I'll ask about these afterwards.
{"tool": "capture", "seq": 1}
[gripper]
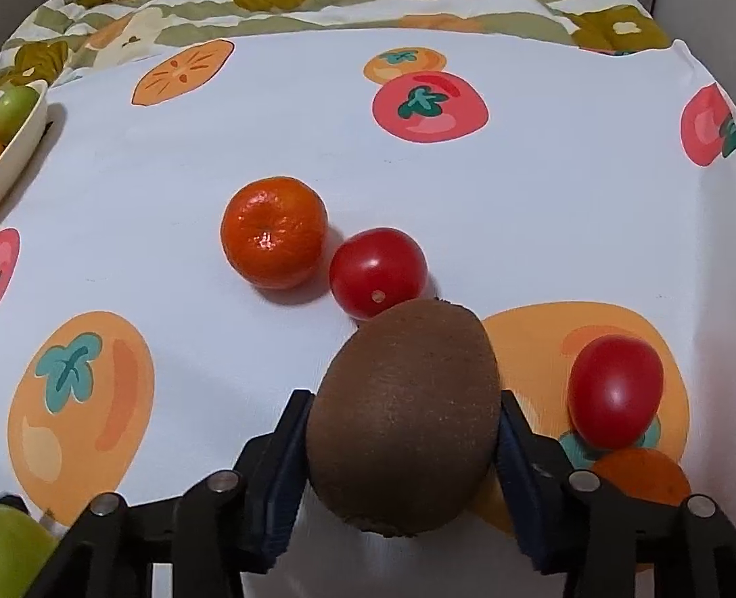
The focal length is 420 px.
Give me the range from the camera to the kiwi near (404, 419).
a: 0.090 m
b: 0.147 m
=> a
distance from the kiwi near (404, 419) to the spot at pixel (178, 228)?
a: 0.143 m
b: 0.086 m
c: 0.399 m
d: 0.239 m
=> a
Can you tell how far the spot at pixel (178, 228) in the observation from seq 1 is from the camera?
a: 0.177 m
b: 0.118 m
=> a
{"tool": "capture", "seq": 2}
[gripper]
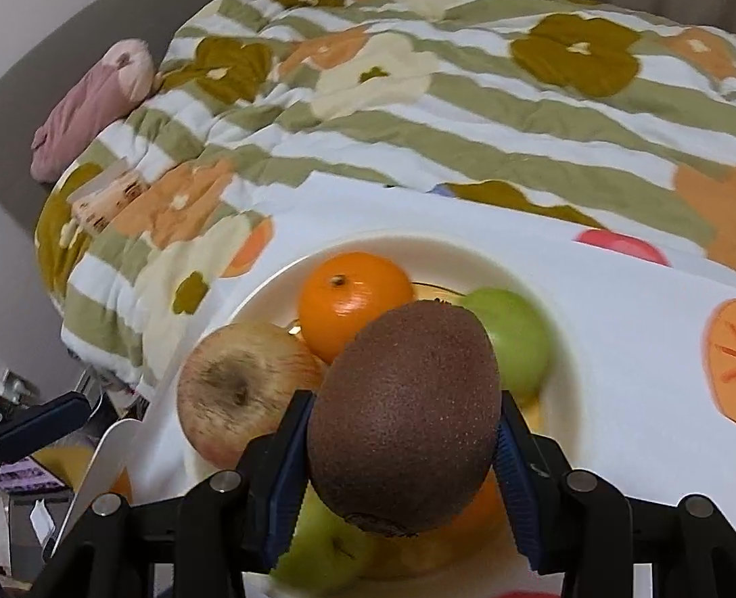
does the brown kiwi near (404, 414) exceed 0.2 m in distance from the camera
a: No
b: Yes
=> a
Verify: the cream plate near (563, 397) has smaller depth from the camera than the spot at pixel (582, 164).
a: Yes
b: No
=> a
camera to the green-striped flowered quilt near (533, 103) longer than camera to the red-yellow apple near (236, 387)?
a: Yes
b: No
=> a
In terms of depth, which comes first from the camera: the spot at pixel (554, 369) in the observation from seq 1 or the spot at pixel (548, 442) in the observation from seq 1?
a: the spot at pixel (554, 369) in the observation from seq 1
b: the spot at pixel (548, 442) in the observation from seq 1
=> b
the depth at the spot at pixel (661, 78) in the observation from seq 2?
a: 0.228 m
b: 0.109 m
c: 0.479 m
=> c
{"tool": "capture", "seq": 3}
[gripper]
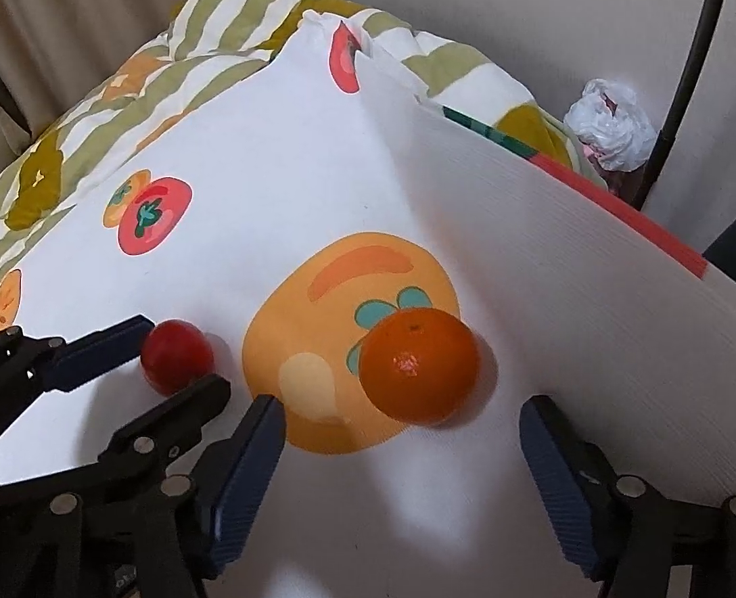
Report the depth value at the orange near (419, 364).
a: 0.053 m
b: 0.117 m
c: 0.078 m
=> b
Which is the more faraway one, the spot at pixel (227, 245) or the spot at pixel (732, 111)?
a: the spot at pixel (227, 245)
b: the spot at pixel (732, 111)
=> b
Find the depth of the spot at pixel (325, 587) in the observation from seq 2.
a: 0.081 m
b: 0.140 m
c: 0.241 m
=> b
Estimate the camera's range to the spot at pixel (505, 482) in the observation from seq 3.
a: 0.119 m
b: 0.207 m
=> a
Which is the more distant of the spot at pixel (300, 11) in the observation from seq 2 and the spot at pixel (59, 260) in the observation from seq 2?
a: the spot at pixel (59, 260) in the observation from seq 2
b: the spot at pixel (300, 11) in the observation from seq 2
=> b
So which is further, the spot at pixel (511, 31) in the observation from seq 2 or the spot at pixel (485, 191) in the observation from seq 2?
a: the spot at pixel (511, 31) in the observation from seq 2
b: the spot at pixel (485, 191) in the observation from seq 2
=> a
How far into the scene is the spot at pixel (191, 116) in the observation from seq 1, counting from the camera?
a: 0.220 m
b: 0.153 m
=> a
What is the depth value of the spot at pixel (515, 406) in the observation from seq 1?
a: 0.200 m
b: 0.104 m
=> b
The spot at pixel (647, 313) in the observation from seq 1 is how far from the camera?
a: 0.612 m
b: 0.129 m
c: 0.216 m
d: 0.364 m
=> b
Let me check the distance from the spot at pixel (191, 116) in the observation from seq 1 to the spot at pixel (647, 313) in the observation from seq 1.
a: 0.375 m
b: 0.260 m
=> b
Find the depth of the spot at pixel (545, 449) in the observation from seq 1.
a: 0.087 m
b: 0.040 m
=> a
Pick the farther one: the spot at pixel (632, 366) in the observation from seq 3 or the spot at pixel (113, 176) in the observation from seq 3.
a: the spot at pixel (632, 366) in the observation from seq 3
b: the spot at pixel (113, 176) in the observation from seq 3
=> b
